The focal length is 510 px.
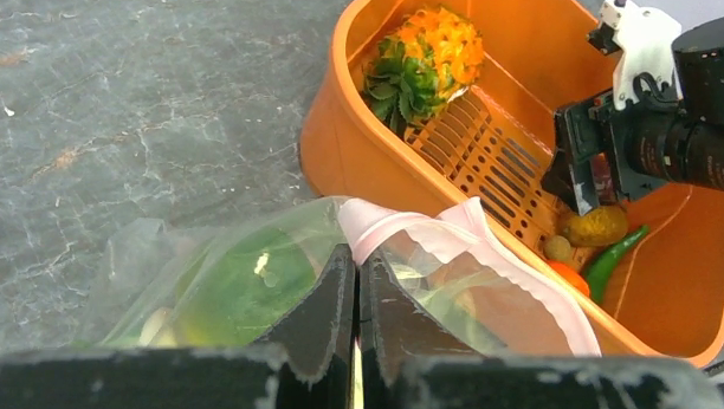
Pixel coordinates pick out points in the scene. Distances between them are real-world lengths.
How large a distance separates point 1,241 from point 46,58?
0.16 metres

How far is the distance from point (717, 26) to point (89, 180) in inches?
18.27

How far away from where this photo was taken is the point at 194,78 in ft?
1.56

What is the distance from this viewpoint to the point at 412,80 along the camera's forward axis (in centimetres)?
46.2

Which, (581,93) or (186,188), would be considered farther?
(581,93)

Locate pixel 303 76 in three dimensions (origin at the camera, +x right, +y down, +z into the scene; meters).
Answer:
(-0.061, -0.133, 0.526)

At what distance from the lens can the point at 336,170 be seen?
0.41 meters

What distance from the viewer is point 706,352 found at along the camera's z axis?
0.37 meters

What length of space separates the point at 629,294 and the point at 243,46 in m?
0.45

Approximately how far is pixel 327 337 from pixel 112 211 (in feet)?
1.24

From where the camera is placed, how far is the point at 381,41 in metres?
0.48

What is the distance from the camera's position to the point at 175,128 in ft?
1.48

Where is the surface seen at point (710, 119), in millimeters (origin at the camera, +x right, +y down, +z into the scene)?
(228, -55, 329)

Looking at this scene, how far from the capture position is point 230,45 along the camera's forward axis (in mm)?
503

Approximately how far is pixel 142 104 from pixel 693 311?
50.1cm

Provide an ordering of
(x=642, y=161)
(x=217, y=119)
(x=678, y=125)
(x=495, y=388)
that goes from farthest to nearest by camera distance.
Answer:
(x=217, y=119) → (x=642, y=161) → (x=678, y=125) → (x=495, y=388)

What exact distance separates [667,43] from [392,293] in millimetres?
396

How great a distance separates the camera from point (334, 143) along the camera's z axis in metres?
0.39

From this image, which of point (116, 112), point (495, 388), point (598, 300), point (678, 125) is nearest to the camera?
point (495, 388)

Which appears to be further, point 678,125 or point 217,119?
point 217,119

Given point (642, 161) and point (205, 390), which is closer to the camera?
point (205, 390)

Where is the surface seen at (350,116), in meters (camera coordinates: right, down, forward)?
(-0.007, -0.058, 0.334)

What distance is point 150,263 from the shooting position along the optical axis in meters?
0.40
